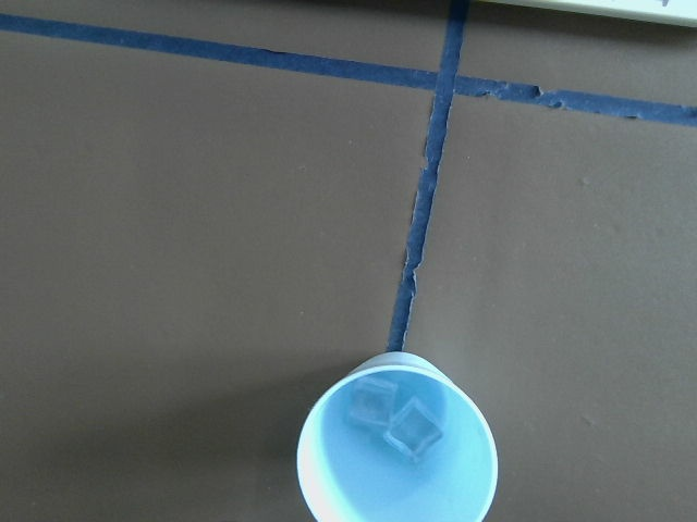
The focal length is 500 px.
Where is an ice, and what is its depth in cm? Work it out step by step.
Location: (415, 432)
Edge pixels: (396, 448), (429, 414)
Size in the image = sqrt((429 - 396)^2 + (448 - 414)^2) = 47 px
Real size ≈ 2.5 cm
Depth = focal length * real size / size in the image = 500 * 2.5 / 47 = 26.6 cm
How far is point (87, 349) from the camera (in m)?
0.30
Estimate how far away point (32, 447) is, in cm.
30.1
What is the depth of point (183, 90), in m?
0.29
